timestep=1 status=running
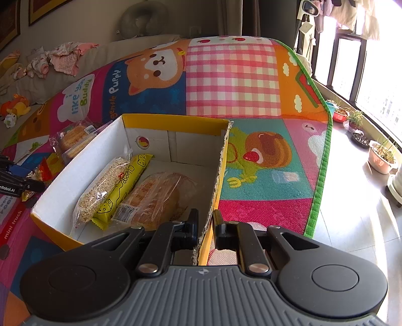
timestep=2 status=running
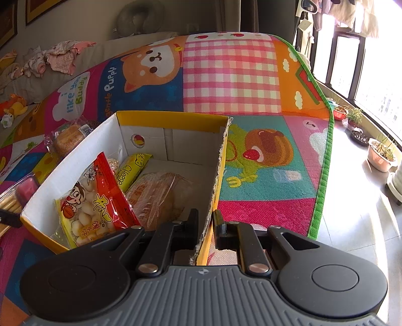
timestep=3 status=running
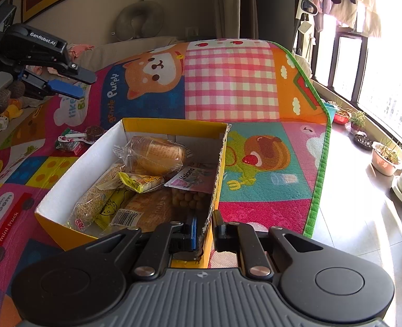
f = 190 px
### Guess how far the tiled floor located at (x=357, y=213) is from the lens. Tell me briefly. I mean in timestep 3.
Close to 34.2in.

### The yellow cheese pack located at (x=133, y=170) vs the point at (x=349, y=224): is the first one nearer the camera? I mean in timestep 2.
yes

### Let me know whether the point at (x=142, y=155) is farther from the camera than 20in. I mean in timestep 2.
no

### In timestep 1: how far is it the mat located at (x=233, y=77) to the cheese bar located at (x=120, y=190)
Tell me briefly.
Estimated: 11.9in.

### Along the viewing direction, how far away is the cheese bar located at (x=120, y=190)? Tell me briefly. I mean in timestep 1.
The depth is 8.3in.

